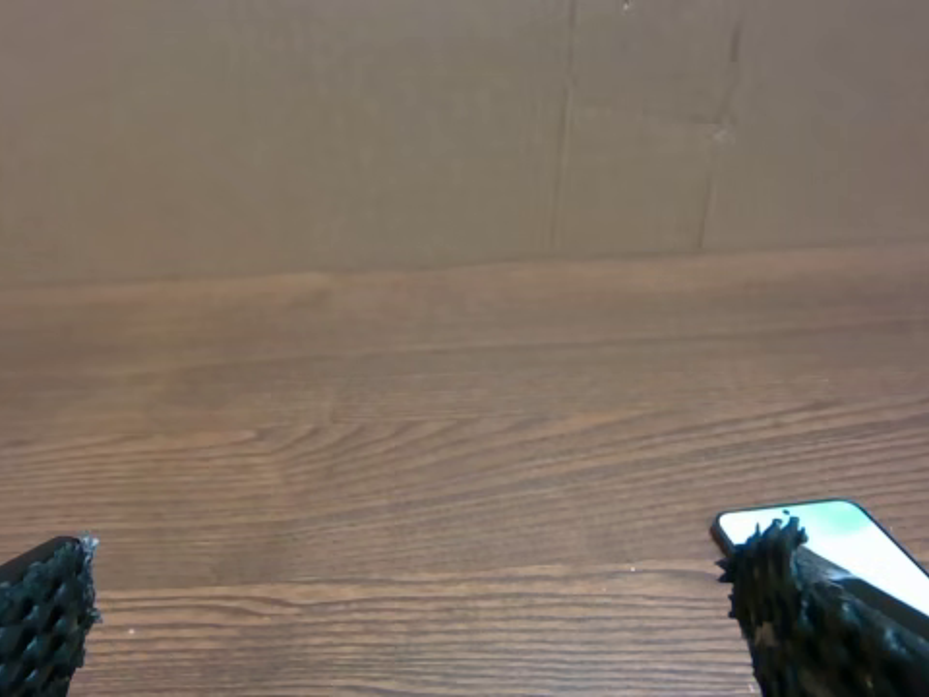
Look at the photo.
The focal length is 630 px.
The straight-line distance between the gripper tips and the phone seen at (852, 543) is 29 cm.
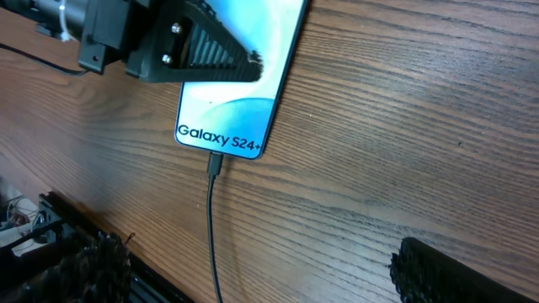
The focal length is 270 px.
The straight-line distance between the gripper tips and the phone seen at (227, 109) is 15 cm.
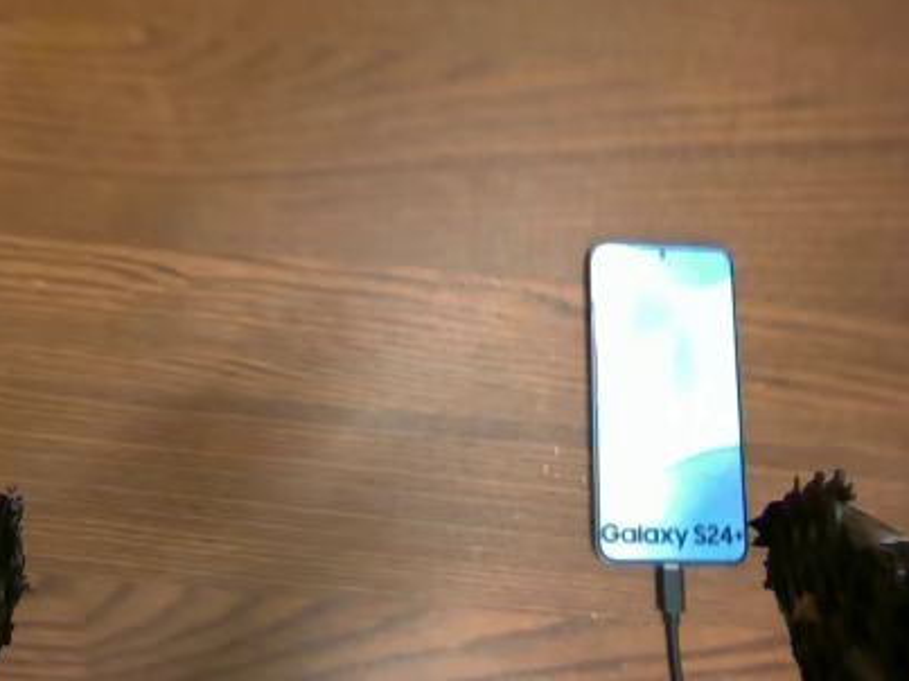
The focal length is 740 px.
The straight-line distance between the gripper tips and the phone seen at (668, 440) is 31 cm.
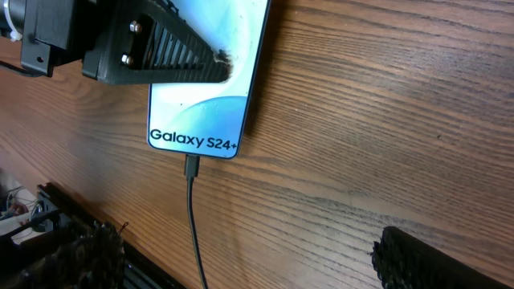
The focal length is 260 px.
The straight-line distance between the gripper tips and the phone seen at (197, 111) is 13 cm.
